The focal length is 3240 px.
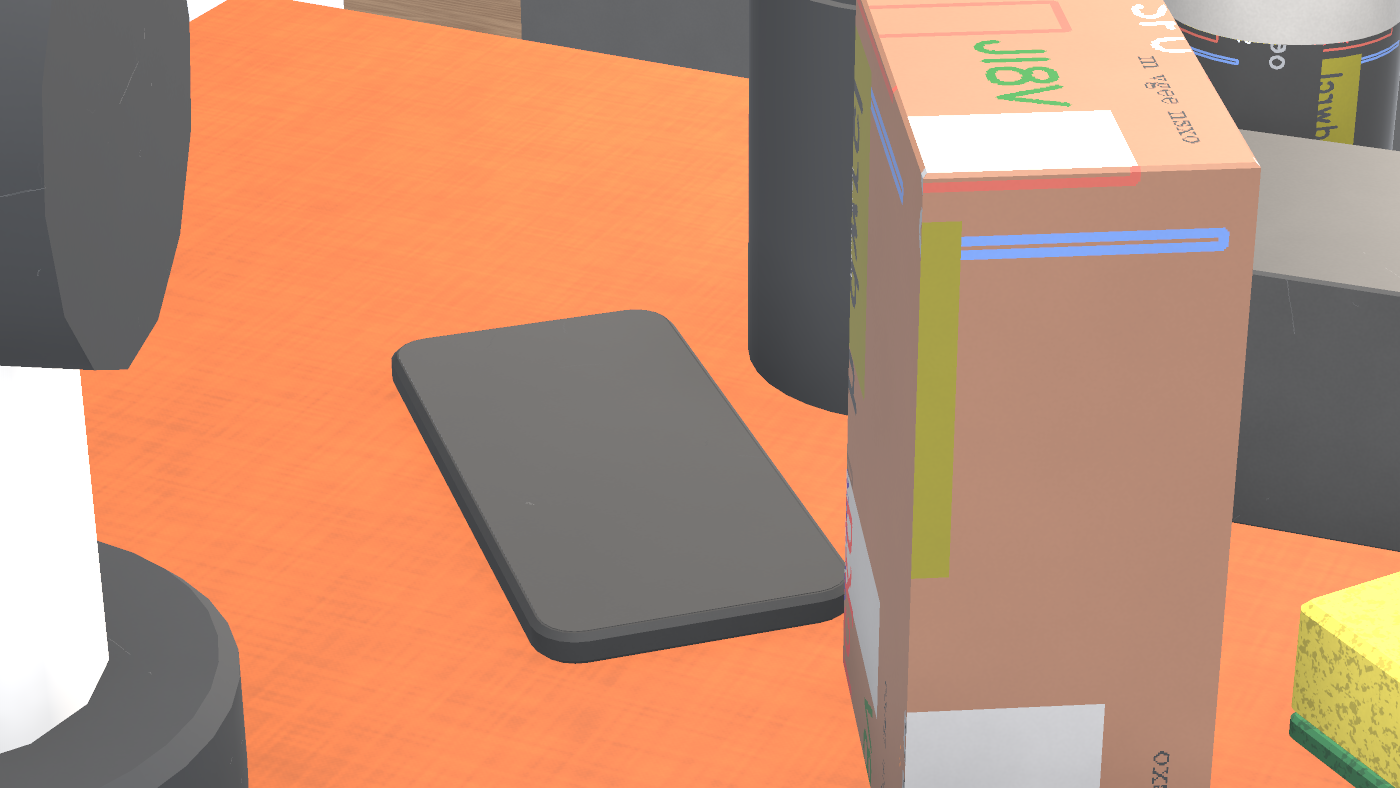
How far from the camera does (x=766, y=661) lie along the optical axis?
727 millimetres

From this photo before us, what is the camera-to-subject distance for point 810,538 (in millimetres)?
760

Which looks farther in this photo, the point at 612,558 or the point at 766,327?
the point at 766,327

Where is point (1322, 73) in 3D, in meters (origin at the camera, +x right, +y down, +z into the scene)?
(0.160, -0.082, 0.831)

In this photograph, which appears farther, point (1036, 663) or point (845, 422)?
point (845, 422)

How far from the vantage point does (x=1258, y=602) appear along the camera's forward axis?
0.749m

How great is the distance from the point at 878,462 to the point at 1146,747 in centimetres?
7.7

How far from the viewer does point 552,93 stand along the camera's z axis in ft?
3.381

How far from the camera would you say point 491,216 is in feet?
3.101

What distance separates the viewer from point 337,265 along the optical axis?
915 mm

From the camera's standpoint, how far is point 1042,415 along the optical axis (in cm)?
58.9

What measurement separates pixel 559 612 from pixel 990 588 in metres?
0.153

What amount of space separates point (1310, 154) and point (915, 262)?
0.860 feet

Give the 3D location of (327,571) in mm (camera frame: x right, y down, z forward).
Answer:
(-88, 42, 763)

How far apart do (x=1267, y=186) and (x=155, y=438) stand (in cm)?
28.6

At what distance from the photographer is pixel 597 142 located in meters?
0.995

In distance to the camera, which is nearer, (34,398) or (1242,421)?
(34,398)
